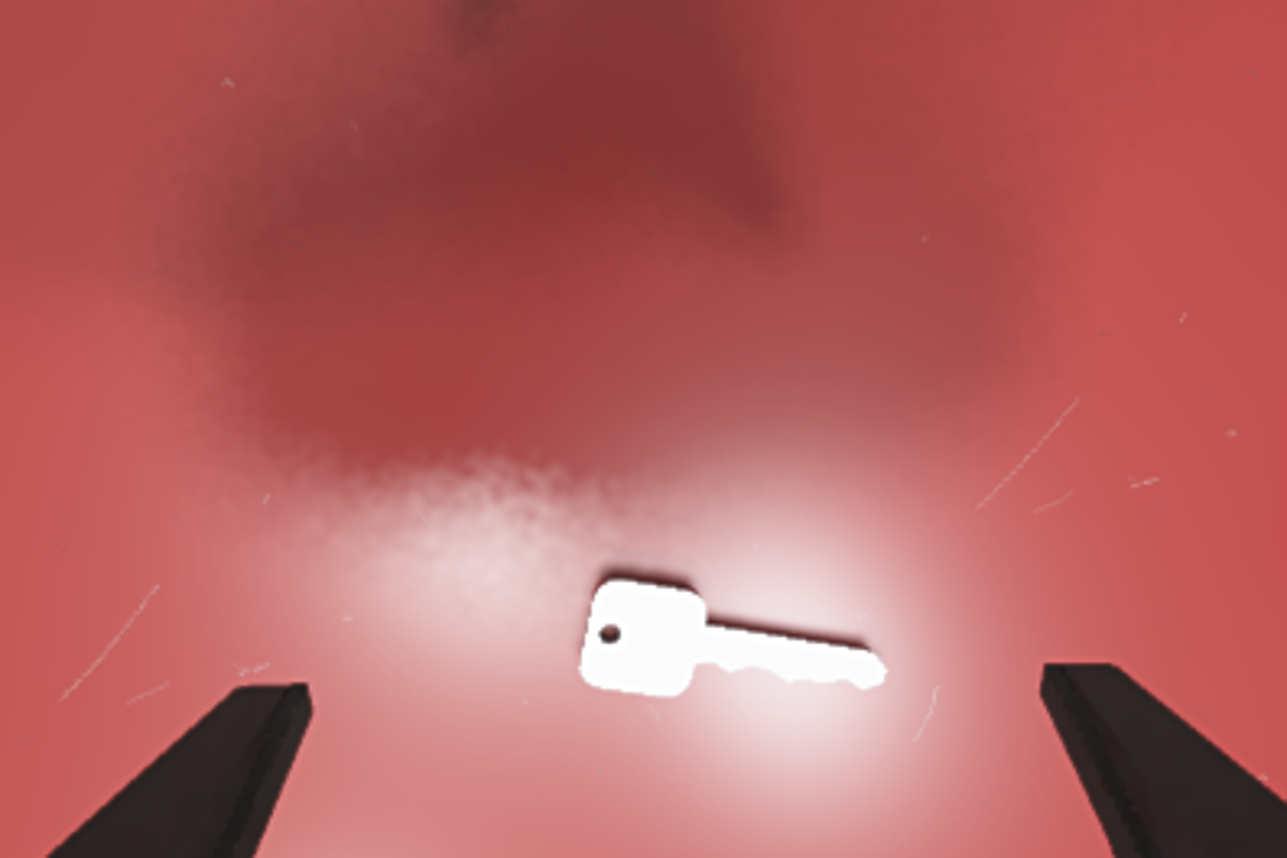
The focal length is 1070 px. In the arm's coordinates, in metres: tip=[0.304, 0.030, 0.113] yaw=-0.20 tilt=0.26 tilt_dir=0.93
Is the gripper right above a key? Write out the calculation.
Key: at (687, 638)
Spot straight below the gripper: (627, 496)
Offset right in the picture ≈ 0.009 m
Offset up in the picture ≈ -0.024 m
Picture right, in the arm's axes = (cos(yaw), sin(yaw)) = (cos(-0.20), sin(-0.20)) = (0.980, -0.199)
Picture up, in the arm's axes = (-sin(yaw), cos(yaw)) = (0.199, 0.980)
Move = offset right * picture right + offset up * picture up = 0.009 * (0.980, -0.199) + (-0.024) * (0.199, 0.980) = (0.004, -0.025) m
Target = tip + move = (0.304, 0.030) + (0.004, -0.025) = (0.308, 0.005) m
Length of the move = sqrt(0.004^2 + (-0.025)^2) = 0.025 m
Lined up (within 0.02 m)? 0.025 >= 0.02, so no
